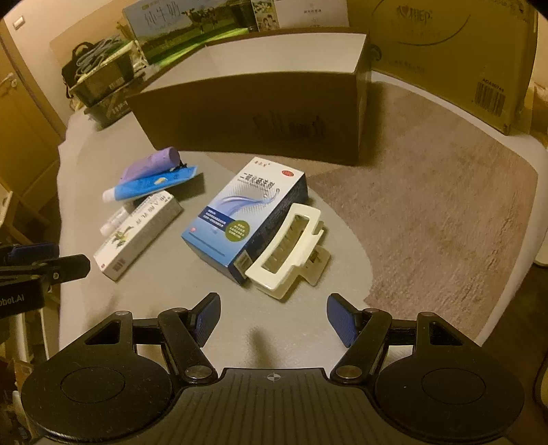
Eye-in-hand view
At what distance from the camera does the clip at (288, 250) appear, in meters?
0.219 m
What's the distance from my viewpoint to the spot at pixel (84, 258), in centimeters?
16.1 cm
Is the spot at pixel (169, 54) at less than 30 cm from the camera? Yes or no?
no
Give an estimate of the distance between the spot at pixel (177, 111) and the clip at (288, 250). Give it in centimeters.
24.6 cm
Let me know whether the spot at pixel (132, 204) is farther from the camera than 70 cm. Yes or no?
no
